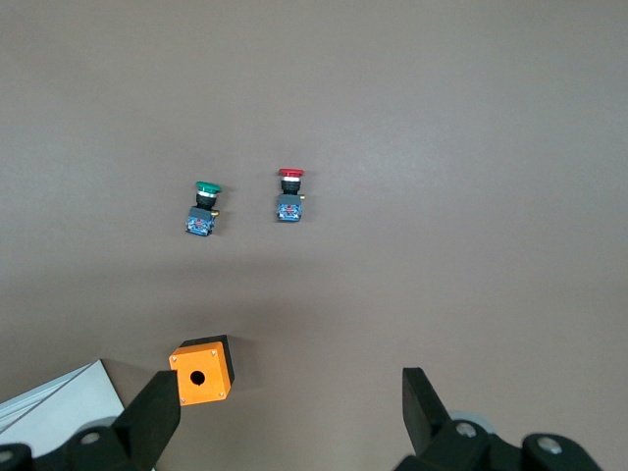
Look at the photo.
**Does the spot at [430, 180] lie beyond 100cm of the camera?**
no

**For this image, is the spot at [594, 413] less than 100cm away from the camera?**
yes

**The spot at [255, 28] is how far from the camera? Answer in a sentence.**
The spot at [255, 28] sits 56.6cm from the camera.

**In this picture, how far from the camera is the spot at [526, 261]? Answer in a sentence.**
The camera is separated from the spot at [526, 261] by 60.2cm.

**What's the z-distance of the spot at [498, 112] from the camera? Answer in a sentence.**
The range from the camera to the spot at [498, 112] is 57.8cm.

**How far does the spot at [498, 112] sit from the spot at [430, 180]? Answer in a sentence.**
From the spot at [430, 180] to the spot at [498, 112] it is 14.6cm.

